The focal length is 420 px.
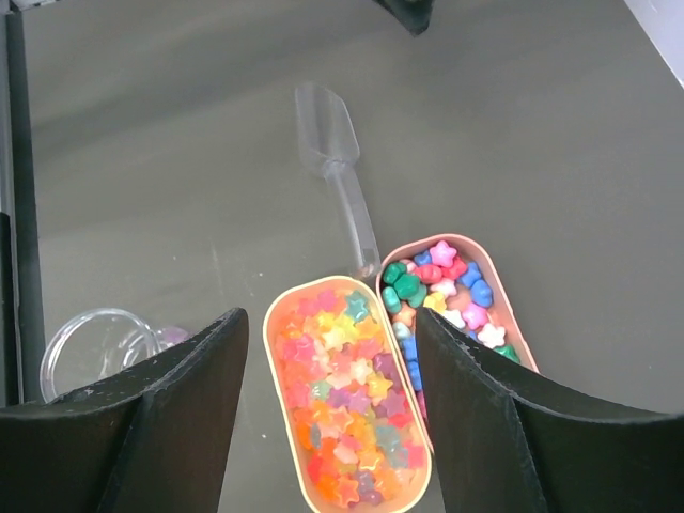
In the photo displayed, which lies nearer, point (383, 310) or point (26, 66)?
point (383, 310)

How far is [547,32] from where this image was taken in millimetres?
469

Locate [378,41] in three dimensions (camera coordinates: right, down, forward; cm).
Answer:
(4.3, -25.4, 48.4)

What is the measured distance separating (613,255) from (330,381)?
0.946 feet

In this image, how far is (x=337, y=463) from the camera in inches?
13.35

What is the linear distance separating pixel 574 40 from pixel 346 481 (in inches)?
20.16

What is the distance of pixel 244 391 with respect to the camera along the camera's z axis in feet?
1.256

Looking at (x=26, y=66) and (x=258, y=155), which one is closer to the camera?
(x=258, y=155)

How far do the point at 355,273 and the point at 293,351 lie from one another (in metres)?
0.095

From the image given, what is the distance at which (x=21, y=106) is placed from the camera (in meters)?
0.504

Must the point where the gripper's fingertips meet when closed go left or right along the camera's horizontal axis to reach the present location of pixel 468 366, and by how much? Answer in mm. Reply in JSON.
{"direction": "right", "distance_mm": 32}

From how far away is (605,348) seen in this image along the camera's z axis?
36.8cm

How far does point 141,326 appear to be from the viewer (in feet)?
1.340

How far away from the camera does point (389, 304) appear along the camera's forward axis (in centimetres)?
36.3

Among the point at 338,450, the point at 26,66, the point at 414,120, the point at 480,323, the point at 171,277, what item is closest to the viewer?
the point at 338,450

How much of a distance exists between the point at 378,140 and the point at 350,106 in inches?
2.14

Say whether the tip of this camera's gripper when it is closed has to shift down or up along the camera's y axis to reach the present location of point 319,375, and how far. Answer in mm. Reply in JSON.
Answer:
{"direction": "down", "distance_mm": 79}

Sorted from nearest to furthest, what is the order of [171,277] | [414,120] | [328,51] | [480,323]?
[480,323] < [171,277] < [414,120] < [328,51]

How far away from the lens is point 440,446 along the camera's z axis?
0.111 meters

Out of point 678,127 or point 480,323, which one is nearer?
point 480,323

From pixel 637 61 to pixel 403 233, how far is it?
323 mm

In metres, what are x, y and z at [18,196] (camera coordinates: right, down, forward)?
(-0.366, -0.072, 0.468)

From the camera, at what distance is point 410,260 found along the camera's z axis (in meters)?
0.382

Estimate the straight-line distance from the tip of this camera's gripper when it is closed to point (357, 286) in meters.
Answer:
0.217

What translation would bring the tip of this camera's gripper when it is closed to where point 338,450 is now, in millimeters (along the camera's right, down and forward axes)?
(1, 135, 190)

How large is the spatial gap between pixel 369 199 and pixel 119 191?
0.895 ft

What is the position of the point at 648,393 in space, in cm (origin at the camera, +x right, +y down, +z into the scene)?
(26.2, 11.5, 35.4)
